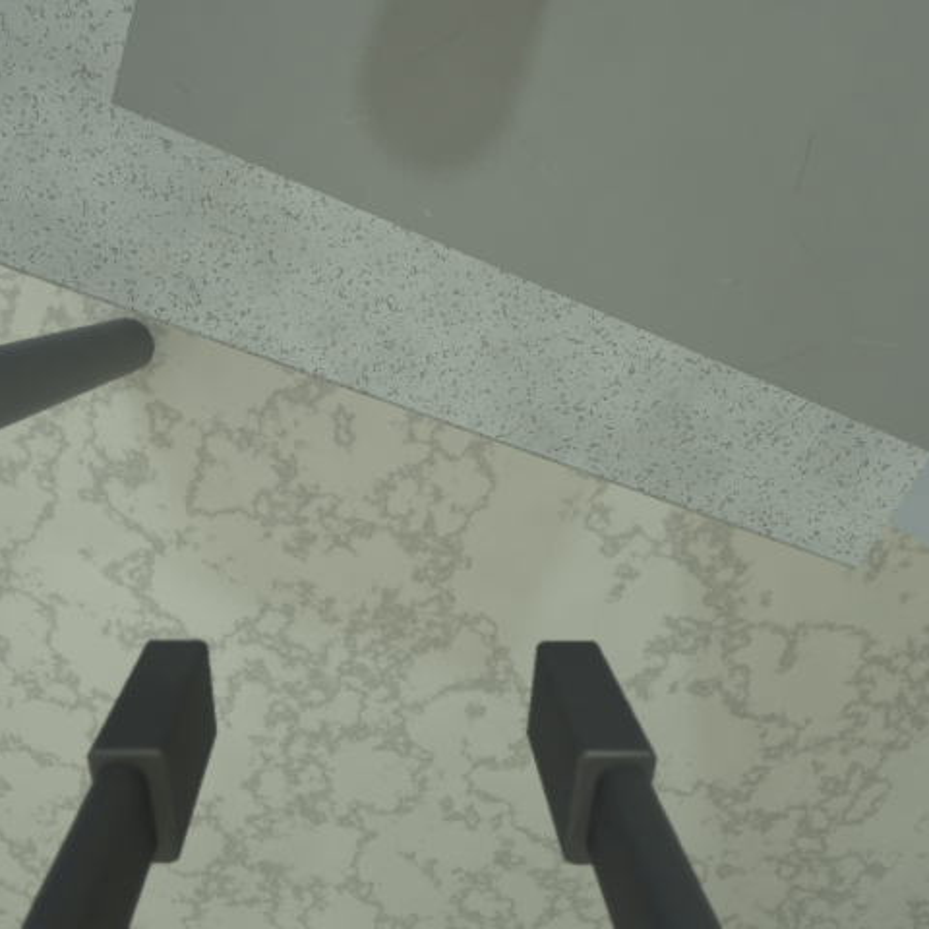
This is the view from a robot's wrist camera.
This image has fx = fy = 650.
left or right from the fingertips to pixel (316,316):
Left
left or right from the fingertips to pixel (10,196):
Left
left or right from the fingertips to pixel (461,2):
Right
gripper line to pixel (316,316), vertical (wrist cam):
Up 31 millimeters
